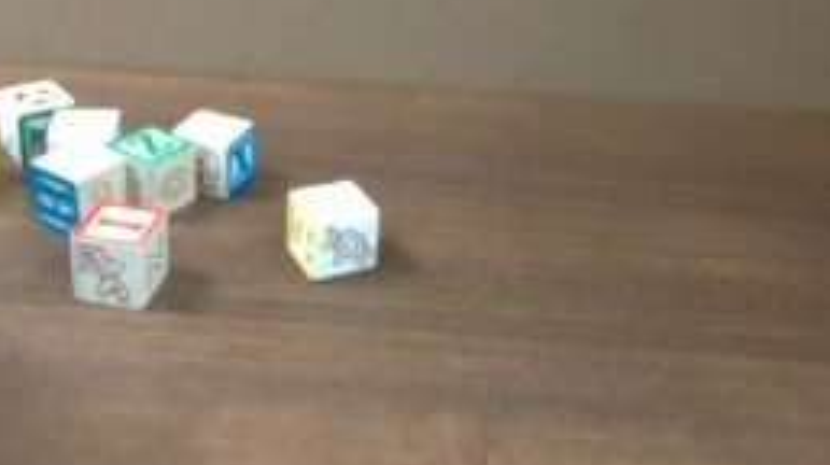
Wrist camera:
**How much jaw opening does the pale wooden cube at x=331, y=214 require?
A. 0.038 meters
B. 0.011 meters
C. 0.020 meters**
A

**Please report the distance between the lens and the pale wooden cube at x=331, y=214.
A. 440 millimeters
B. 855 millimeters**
A

